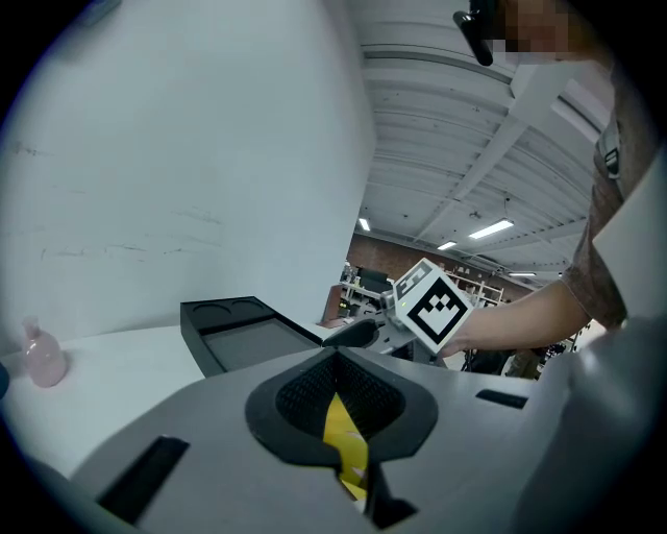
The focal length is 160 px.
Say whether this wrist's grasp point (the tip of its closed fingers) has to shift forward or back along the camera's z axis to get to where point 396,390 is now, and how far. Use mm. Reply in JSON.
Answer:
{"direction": "back", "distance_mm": 57}

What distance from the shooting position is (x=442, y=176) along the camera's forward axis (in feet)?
6.100

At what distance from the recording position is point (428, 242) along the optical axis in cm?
407.5

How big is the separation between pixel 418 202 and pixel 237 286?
350.8cm

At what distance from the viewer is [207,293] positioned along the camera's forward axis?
374 mm

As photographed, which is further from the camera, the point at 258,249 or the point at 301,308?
the point at 301,308

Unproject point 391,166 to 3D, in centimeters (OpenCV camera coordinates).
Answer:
(91.0, -159.5, 209.4)

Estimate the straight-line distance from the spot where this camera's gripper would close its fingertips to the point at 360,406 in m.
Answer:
0.047

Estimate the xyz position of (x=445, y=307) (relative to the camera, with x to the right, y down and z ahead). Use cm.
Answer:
(11.3, 3.8, 13.5)

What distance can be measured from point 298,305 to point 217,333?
71.1cm

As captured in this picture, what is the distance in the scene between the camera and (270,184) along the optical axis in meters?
0.476

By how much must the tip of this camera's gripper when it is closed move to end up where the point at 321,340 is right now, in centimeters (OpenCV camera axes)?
(-3.2, 10.3, 21.4)

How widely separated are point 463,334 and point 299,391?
0.822 feet

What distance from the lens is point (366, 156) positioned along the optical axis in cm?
137.1

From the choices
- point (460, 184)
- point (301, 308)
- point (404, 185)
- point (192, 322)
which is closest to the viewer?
point (192, 322)

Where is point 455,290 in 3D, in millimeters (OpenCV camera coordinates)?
(125, 22, 134)

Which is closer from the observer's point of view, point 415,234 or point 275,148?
point 275,148

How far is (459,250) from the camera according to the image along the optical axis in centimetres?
405.1

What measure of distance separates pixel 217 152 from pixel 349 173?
1.032m

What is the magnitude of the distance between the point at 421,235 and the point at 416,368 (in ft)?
15.490

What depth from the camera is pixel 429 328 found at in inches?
5.33

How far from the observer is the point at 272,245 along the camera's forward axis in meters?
0.586

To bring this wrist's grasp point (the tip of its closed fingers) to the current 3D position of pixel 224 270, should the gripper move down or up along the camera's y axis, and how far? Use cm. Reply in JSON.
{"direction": "up", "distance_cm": 4.9}

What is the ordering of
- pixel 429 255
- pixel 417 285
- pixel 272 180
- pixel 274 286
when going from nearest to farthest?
pixel 417 285 < pixel 272 180 < pixel 274 286 < pixel 429 255

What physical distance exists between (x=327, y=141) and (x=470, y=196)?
2.646 metres

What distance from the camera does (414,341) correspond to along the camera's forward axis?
14.4cm
